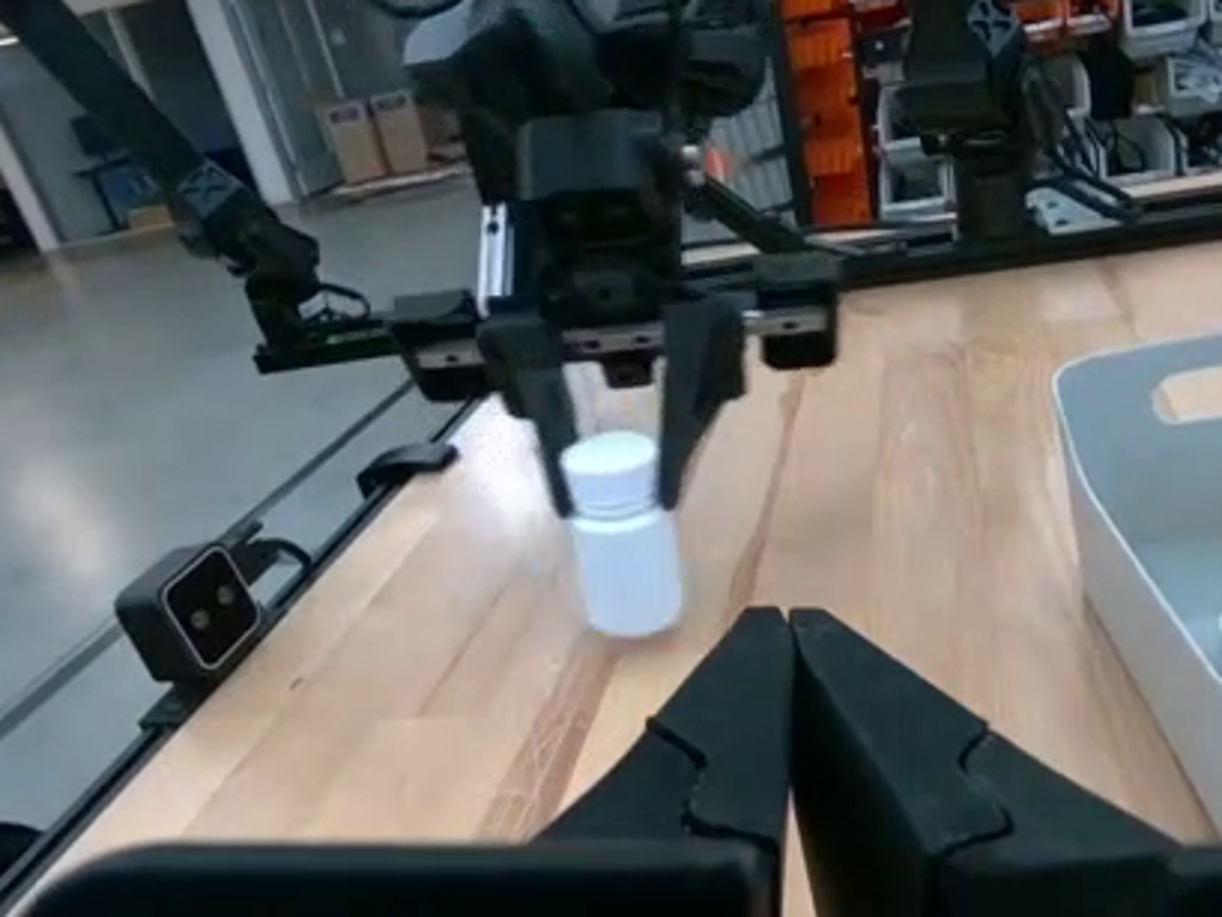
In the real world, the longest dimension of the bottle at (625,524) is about 0.08 metres.
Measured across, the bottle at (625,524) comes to 0.04 metres.
